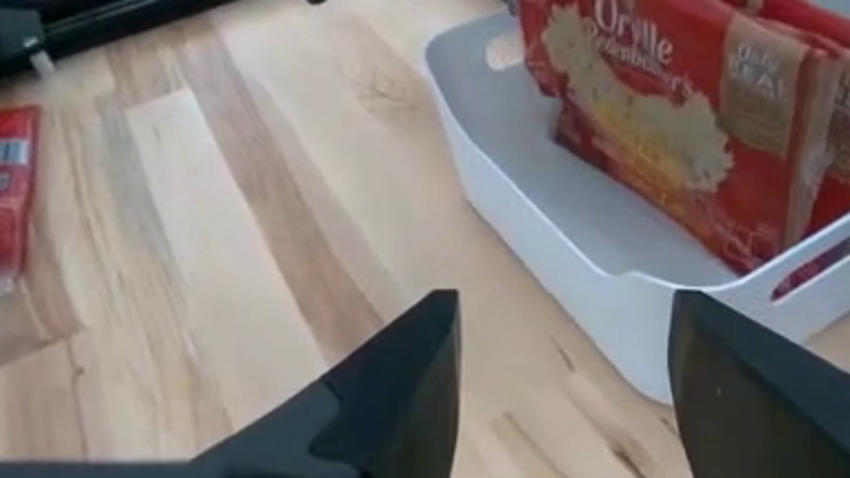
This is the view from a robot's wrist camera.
Does the white basket at (590, 270) lie on the left-hand or right-hand side of the gripper? Reply in plain English.
Measured against the claw, the white basket at (590, 270) lies right.
What's the z-distance of the white basket at (590, 270) from the camera? Reply in plain English.
The white basket at (590, 270) has a depth from the camera of 26 centimeters.
